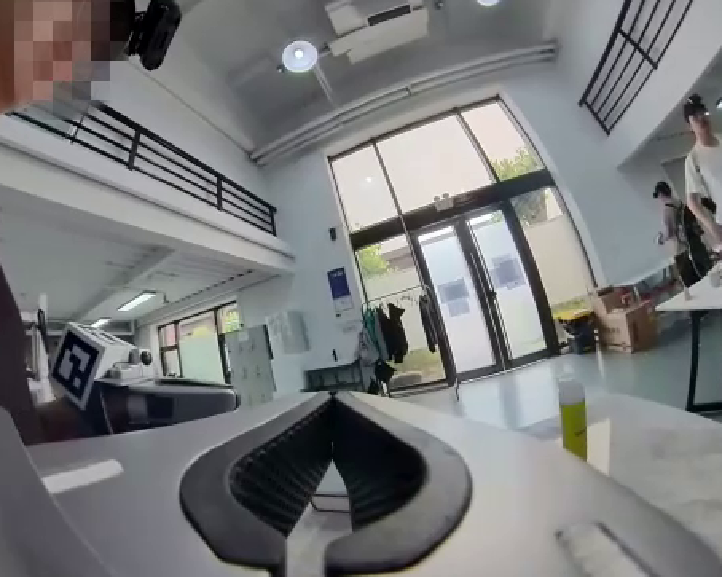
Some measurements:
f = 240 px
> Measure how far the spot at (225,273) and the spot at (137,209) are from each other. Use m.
Roughly 2.46 metres
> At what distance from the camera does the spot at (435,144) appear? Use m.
Roughly 3.83 metres
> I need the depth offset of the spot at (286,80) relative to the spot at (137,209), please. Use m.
Roughly 1.99 metres
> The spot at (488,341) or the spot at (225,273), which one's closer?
The spot at (488,341)
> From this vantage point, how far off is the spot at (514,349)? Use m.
Roughly 3.25 metres
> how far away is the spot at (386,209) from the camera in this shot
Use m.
Roughly 3.92 metres
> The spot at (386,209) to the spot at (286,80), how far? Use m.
Roughly 3.19 metres
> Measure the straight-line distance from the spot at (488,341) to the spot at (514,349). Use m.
Roughly 0.41 metres
